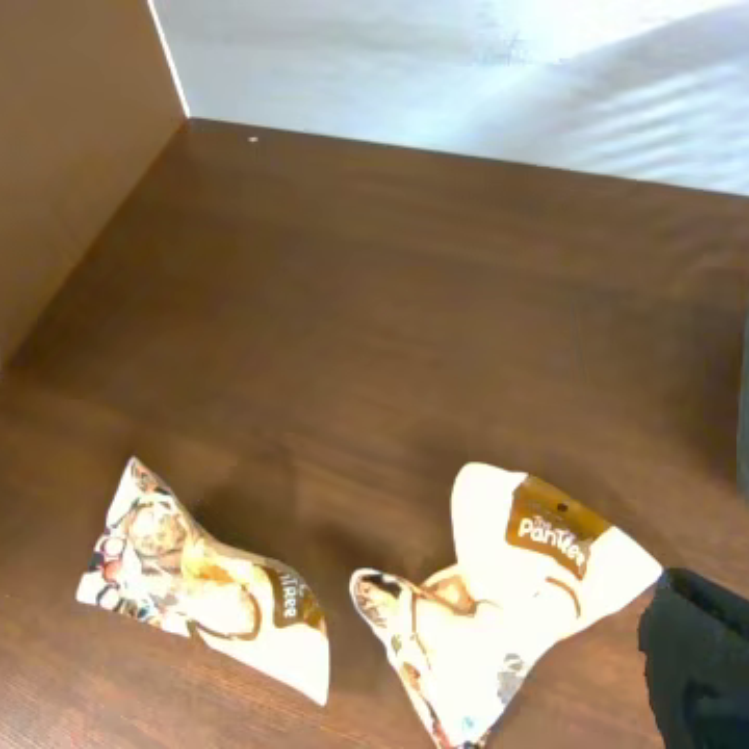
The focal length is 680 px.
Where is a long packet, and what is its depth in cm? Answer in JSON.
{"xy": [209, 591], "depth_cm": 48.7}
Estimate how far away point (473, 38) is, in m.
0.649
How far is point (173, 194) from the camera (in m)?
0.807
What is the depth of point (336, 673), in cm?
48.7
